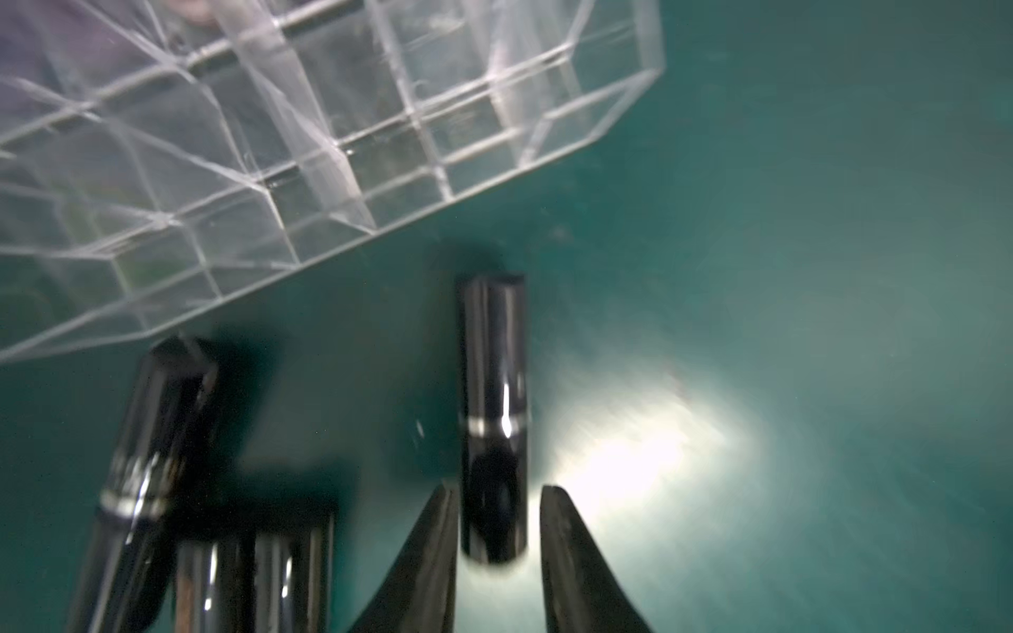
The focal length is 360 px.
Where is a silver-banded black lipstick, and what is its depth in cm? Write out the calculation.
Pixel: (490, 295)
Endpoints: (492, 275), (495, 563)
Span in pixels = √((495 - 492)² + (563 - 275)²) = 288 px
True span ≈ 6.8 cm
Distance from the camera = focal length × true span / span in pixels = 360 × 6.8 / 288 = 8.5 cm
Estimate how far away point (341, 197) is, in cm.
10.1
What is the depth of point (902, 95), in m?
0.110
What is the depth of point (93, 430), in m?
0.102
